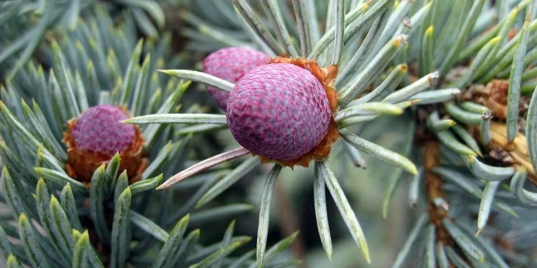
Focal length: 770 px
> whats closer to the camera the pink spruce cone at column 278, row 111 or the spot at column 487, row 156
pink spruce cone at column 278, row 111
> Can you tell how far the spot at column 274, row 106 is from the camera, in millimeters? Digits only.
102
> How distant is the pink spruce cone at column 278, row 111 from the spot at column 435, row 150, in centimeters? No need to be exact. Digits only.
4
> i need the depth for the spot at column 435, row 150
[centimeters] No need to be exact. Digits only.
14
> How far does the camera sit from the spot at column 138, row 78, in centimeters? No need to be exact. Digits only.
13
